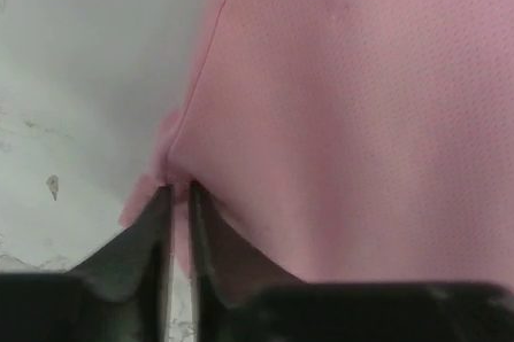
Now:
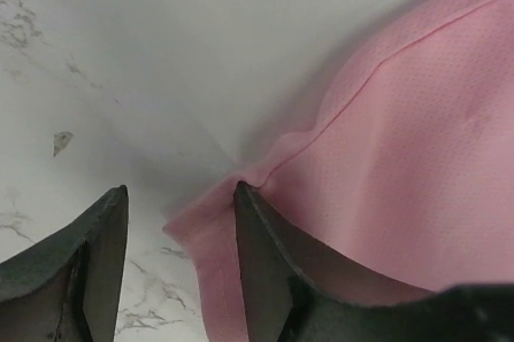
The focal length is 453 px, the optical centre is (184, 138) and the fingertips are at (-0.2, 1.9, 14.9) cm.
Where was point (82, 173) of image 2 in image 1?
[79, 206]
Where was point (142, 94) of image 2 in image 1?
[80, 122]
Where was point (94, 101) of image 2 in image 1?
[55, 143]
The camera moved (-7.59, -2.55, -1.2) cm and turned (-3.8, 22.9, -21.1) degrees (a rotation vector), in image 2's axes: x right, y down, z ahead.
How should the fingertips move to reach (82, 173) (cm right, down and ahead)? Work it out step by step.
In image 1: (79, 206)
Lens distortion: small
Without the rotation = (79, 206) rotated by (3.8, -22.9, 21.1) degrees = (-156, 98)
Disparity in x = -156 − 82 = -238 px
Pixels from centre = -156 − 184 = -340 px
Depth = (focal length × move right − pixels from centre × move ahead) ÷ disparity = (453 × (-7.59) − (-340) × (-1.2)) ÷ (-238) = (-3438.27 − 408) ÷ (-238) = -3846.27 ÷ (-238) = 16.2 cm
Right of the camera = (x − centre x) × depth ÷ focal length = (82 − 184) × 16.2 ÷ 453 = -3.6 cm
Down from the camera = (y − centre y) × depth ÷ focal length = (173 − 138) × 16.2 ÷ 453 = 1.3 cm
From the fingertips = (right, down, depth) − fingertips = (-3.6, 1.3, 16.2) − (-0.2, 1.9, 14.9) = (-3.4, -0.6, 1.3) cm
Would the fingertips close on that exact spot? maybe
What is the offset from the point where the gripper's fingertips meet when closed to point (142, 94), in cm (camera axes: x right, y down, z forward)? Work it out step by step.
In image 1: (80, 122)
Lens distortion: small
Without the rotation = (80, 122) rotated by (3.8, -22.9, 21.1) degrees = (-117, 4)
Disparity in x = -117 − 142 = -259 px
Pixels from centre = -117 − 184 = -301 px
Depth = (focal length × move right − pixels from centre × move ahead) ÷ disparity = (453 × (-7.59) − (-301) × (-1.2)) ÷ (-259) = (-3438.27 − 361.2) ÷ (-259) = -3799.47 ÷ (-259) = 14.7 cm
Right of the camera = (x − centre x) × depth ÷ focal length = (142 − 184) × 14.7 ÷ 453 = -1.4 cm
Down from the camera = (y − centre y) × depth ÷ focal length = (94 − 138) × 14.7 ÷ 453 = -1.4 cm
From the fingertips = (right, down, depth) − fingertips = (-1.4, -1.4, 14.7) − (-0.2, 1.9, 14.9) = (-1.2, -3.3, -0.2) cm
Would the fingertips close on that exact spot? no
